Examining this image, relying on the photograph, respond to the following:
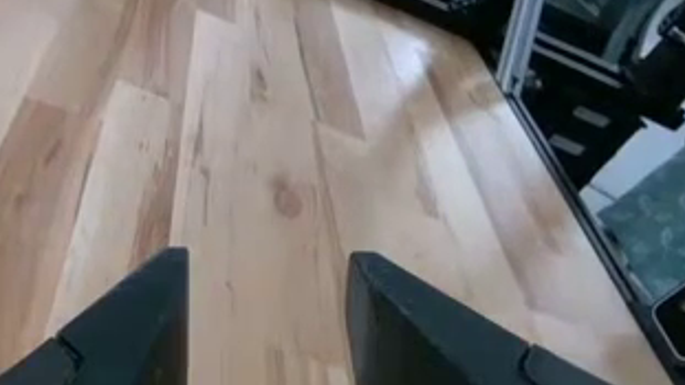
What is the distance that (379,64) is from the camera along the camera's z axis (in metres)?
0.63

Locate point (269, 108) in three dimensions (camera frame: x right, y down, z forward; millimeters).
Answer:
(-50, -56, 474)

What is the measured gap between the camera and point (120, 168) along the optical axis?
34.8 centimetres

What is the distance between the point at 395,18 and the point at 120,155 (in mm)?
462

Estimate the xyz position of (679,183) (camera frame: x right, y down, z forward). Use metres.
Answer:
(1.152, -0.034, 2.746)

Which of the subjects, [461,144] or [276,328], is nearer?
[276,328]

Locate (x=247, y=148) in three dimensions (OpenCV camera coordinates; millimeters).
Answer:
(-57, -26, 424)

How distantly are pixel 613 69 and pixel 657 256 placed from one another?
1986 mm

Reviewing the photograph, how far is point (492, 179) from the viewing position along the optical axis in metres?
0.56

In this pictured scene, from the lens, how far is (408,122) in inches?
22.35

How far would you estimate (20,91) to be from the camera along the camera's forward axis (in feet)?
1.16

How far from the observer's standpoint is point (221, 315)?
0.31 metres

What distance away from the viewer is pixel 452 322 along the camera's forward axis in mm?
84

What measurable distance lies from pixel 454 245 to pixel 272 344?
179 millimetres

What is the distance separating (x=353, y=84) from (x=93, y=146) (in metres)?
0.27

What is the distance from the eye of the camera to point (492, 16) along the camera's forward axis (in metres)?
0.80

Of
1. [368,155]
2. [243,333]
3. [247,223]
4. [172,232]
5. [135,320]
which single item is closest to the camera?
[135,320]

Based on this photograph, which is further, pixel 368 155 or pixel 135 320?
pixel 368 155

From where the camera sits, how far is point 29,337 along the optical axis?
249 mm

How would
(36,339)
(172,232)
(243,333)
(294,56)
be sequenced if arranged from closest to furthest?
(36,339)
(243,333)
(172,232)
(294,56)

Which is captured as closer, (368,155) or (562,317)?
(562,317)

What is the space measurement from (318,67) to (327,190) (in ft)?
0.55

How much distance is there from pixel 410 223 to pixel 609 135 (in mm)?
537
